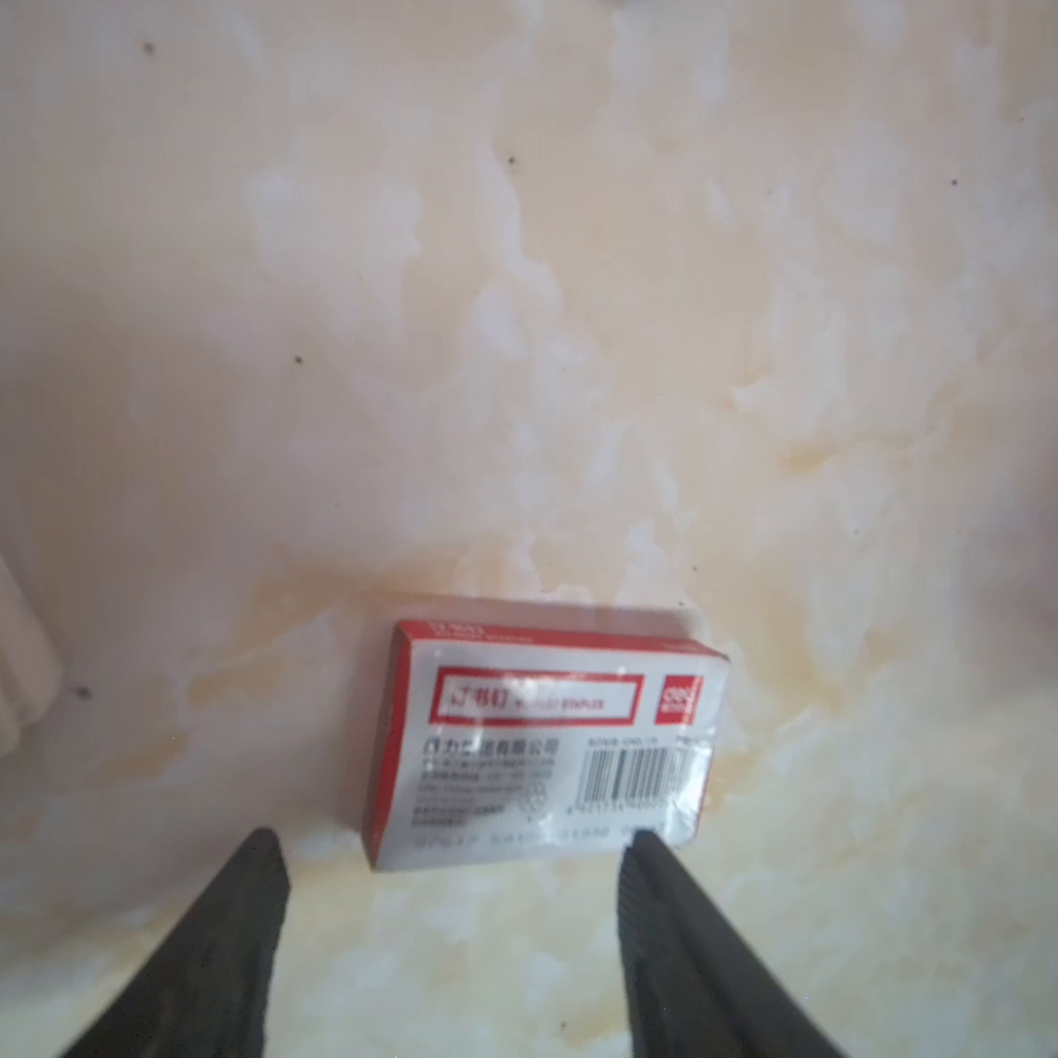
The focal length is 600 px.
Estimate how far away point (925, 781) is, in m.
0.174
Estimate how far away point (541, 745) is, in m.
0.108
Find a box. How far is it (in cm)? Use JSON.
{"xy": [544, 749], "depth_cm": 10.9}
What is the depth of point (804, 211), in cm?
12.2
